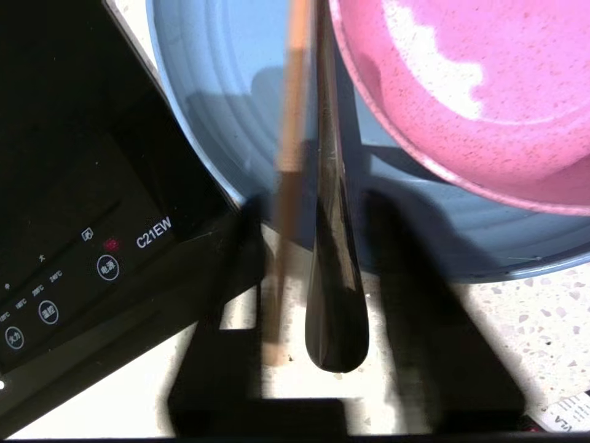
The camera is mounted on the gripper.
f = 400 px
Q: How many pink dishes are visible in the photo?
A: One pink dish.
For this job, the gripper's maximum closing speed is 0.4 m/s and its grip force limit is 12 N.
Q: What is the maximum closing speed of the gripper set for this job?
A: 0.4 m/s.
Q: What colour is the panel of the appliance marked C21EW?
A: The panel of the appliance is black.
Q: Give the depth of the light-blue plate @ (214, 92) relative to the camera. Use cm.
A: 15.3
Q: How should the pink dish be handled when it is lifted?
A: It should be gripped gently by its rim and kept level to avoid dropping or chipping it.
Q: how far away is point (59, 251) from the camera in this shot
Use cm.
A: 19.8
